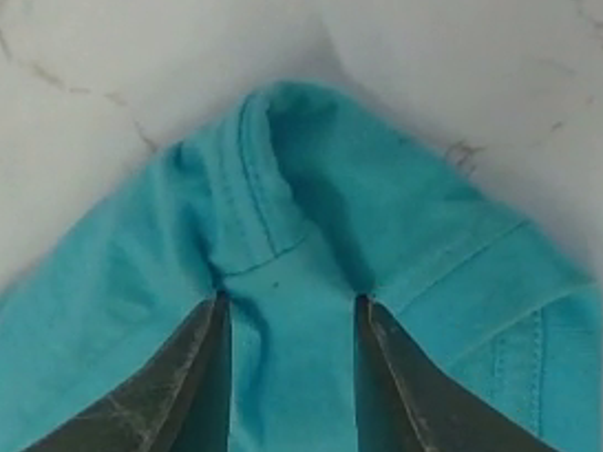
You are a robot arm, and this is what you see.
Prompt: Depth of point column 290, row 203 from the viewer, in cm? Answer in a sentence.
Response: Seen from the camera, point column 290, row 203 lies at a depth of 18.0 centimeters.

Prompt: Distance from point column 301, row 54 to point column 557, row 444, in cm? Answer in a sentence.
Response: Point column 301, row 54 lies at a distance from point column 557, row 444 of about 10.1 centimeters.

Prompt: How far is point column 252, row 146 to point column 290, row 203, in cm? Answer in a sentence.
Response: Point column 252, row 146 and point column 290, row 203 sit about 1.4 centimeters from each other.

Prompt: dist point column 56, row 342 to point column 71, row 40, in cm? Answer in a sentence.
Response: A straight line from point column 56, row 342 to point column 71, row 40 would be 7.4 centimeters long.

Prompt: Camera distance of point column 301, row 54, in cm? Answer in a sentence.
Response: Point column 301, row 54 sits 19.2 centimeters from the camera.

Prompt: For my depth test, please say which of point column 56, row 342 and point column 252, row 146 is the farther object. Answer in a sentence.
Response: Of point column 56, row 342 and point column 252, row 146, the more distant from the viewpoint is point column 56, row 342.

Prompt: Along the viewing direction, how far away is point column 339, row 29, in cm? Answer in a sentence.
Response: From the viewpoint of this photo, point column 339, row 29 is 18.9 centimeters away.

